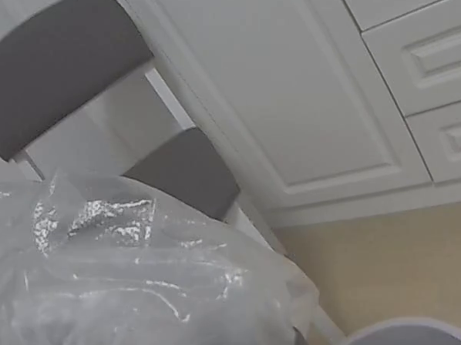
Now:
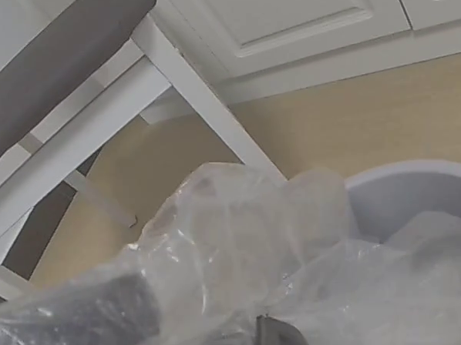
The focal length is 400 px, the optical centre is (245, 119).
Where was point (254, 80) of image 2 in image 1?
[298, 211]
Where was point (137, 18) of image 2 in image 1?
[228, 206]
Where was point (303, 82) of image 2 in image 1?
[340, 216]
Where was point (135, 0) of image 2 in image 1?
[226, 192]
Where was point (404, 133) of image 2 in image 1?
[422, 271]
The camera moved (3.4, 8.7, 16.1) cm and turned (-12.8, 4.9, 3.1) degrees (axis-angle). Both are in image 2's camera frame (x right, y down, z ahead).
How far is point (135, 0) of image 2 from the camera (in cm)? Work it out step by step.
Match in image 1: (226, 192)
Lens distortion: too large to triangulate
Estimated depth: about 34.1 cm
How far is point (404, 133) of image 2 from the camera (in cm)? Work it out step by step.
Match in image 1: (422, 271)
Lens distortion: too large to triangulate
Estimated depth: about 62.9 cm
